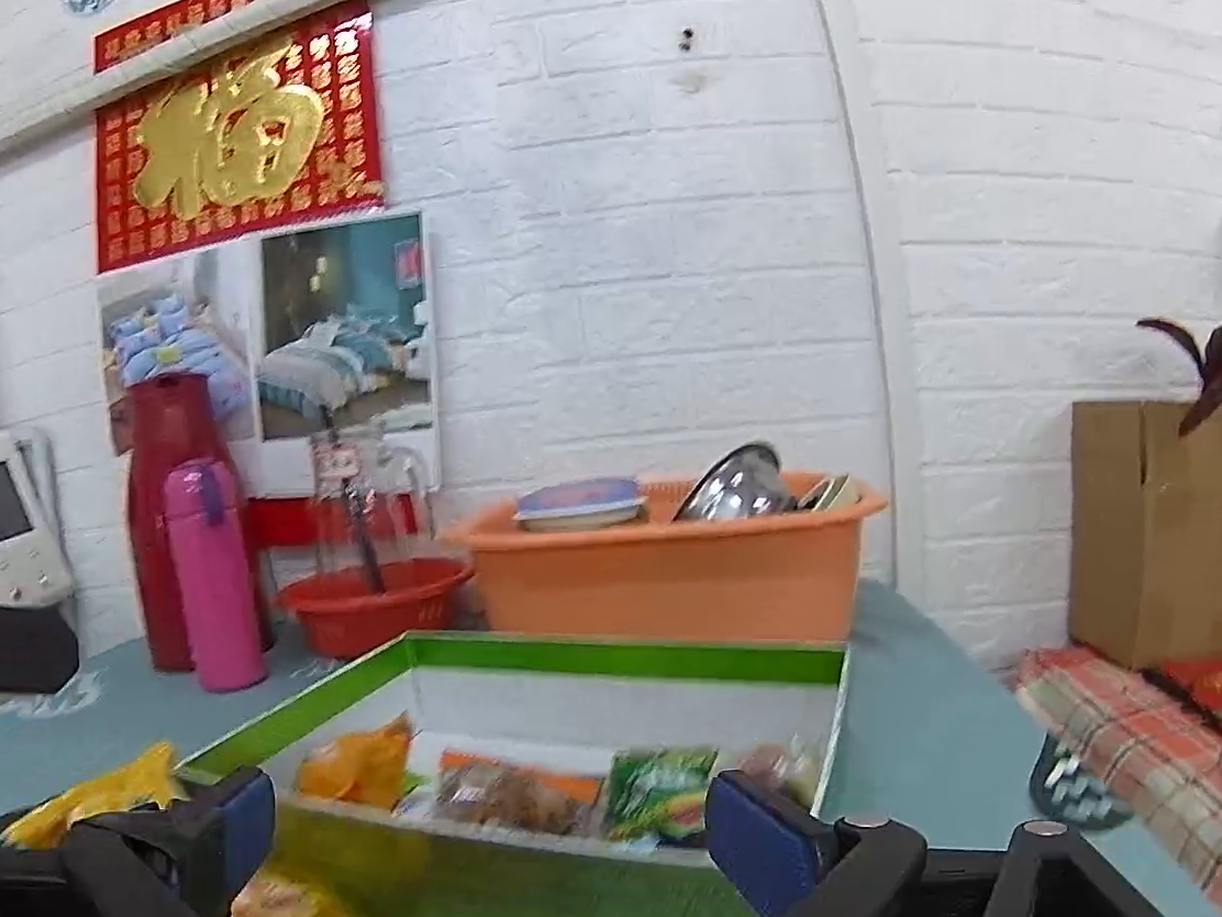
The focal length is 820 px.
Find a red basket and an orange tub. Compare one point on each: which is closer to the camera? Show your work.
Red basket: pixel (345, 619), depth ≈ 67.9 cm
Orange tub: pixel (761, 579), depth ≈ 52.3 cm
Compare the depths: 52.3 < 67.9
Answer: orange tub
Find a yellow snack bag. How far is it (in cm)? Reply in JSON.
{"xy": [144, 783], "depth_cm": 32.0}
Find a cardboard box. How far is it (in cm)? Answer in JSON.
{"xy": [1188, 560], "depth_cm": 53.9}
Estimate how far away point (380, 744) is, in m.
0.361
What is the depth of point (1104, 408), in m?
0.600
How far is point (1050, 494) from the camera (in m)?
0.692
